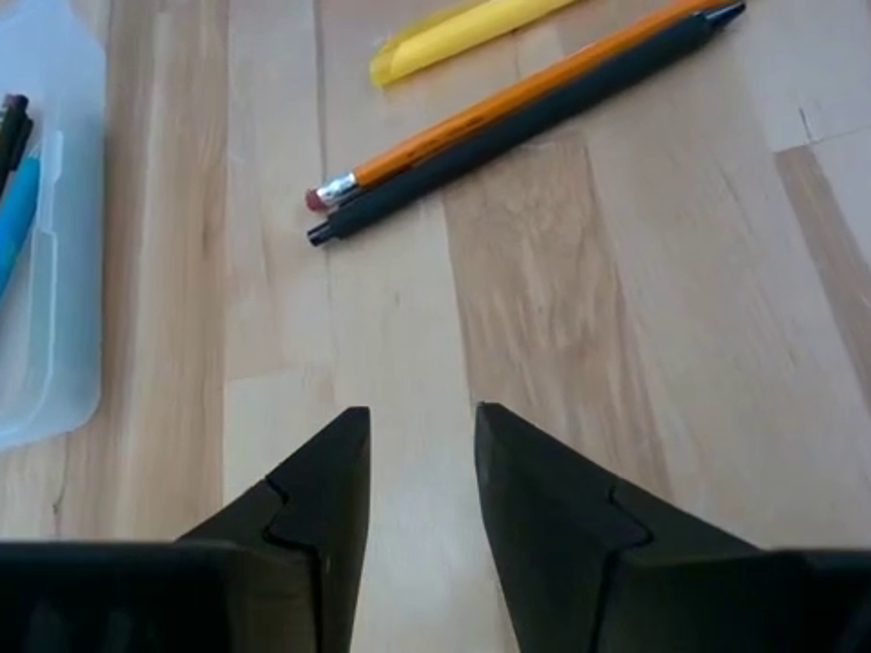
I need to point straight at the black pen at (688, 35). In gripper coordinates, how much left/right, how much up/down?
0.081m right, then 0.079m up

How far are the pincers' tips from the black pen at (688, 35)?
0.145m

